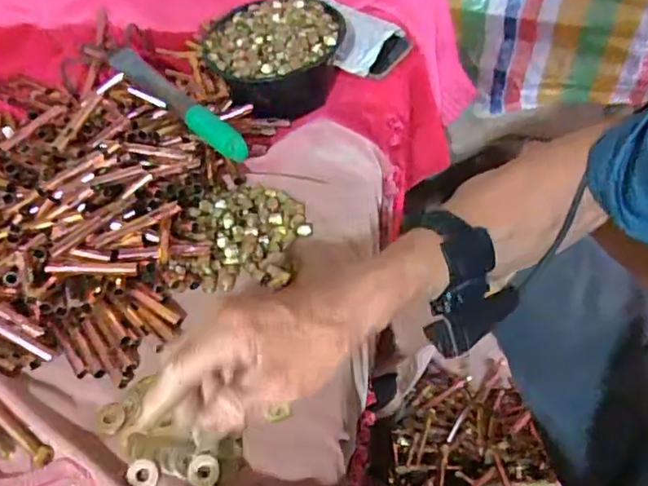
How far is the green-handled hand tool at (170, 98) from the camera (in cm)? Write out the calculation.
Edge pixels: (110, 52), (247, 157)
Actual size across the line of sight: about 19.0 cm
Size in pixels = sqrt((247 - 110)^2 + (157 - 52)^2) = 173 px
Focal length: about 570 px
Distance from the camera = focal length * actual size / size in pixels = 570 * 19.0 / 173 = 62.6 cm
